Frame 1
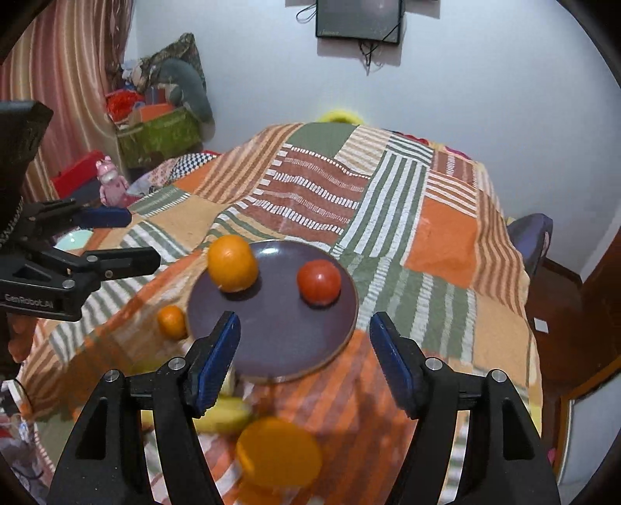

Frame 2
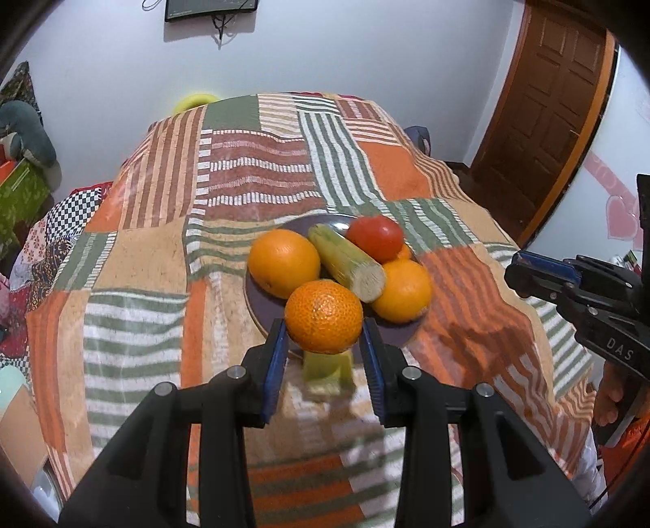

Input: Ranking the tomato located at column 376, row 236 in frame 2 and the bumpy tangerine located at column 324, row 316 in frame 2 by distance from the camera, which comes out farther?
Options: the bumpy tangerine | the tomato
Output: the tomato
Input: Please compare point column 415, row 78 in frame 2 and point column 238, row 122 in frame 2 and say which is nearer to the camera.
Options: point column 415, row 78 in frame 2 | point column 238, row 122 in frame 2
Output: point column 238, row 122 in frame 2
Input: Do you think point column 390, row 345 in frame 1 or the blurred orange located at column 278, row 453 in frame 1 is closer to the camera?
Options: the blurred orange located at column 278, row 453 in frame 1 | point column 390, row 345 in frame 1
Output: point column 390, row 345 in frame 1
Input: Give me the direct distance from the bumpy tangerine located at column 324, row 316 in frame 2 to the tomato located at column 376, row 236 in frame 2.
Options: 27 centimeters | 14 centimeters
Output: 14 centimeters
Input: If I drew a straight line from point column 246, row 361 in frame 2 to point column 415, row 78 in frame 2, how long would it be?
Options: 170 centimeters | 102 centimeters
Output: 170 centimeters
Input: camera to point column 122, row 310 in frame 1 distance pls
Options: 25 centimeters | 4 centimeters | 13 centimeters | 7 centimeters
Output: 25 centimeters
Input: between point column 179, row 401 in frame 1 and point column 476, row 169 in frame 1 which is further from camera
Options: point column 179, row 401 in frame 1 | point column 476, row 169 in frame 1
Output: point column 476, row 169 in frame 1
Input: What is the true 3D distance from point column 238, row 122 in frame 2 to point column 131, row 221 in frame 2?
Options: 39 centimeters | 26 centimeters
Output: 26 centimeters
